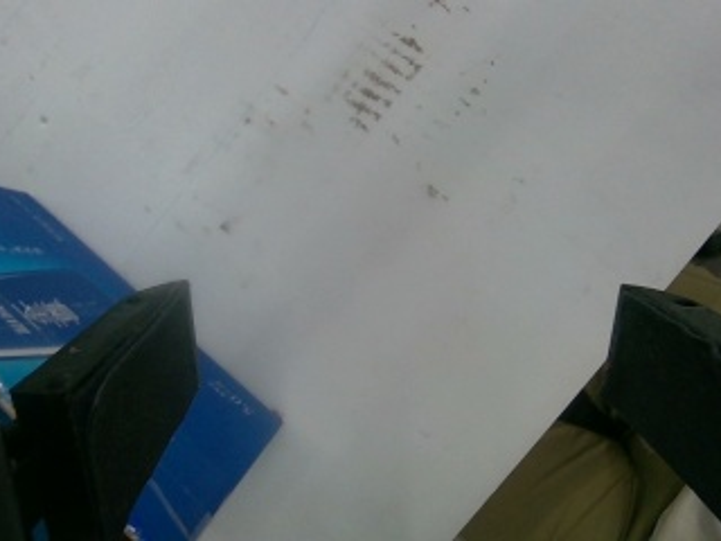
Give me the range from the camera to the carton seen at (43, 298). Its depth is about 240 millimetres.
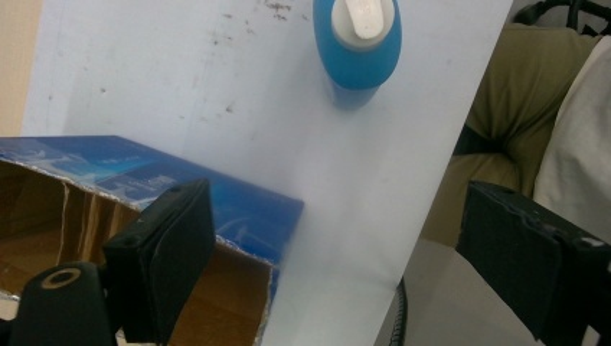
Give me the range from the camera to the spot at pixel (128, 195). Its depth is about 219 millimetres.
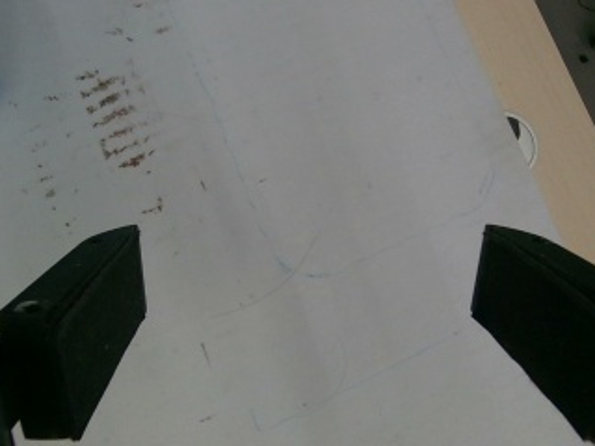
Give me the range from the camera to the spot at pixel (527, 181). Its depth is about 312 millimetres.
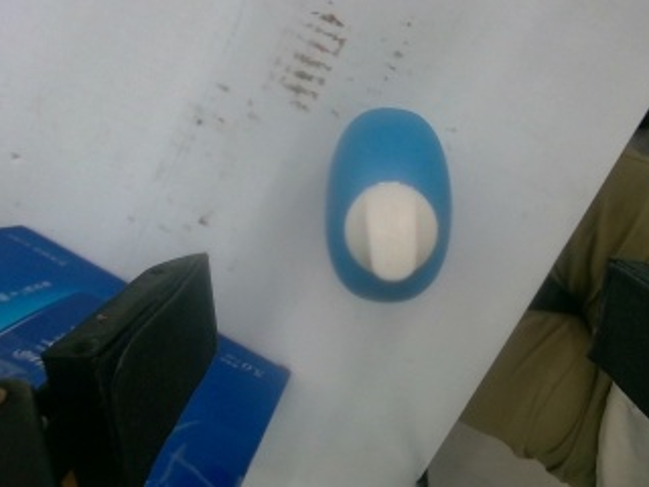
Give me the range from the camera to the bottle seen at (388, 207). Its depth is about 149 millimetres.
